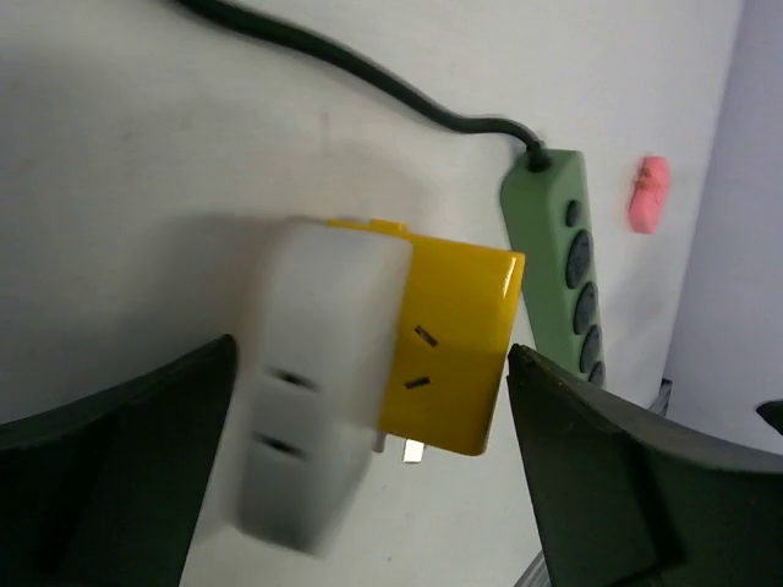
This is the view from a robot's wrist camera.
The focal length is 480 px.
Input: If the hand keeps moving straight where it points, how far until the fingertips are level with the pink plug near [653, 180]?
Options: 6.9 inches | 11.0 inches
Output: 11.0 inches
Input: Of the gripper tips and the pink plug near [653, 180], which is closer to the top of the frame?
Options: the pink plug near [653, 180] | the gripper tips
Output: the pink plug near [653, 180]
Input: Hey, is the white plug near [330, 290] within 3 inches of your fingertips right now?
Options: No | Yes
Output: Yes
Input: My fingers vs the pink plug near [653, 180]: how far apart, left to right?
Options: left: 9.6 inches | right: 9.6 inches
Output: right: 9.6 inches
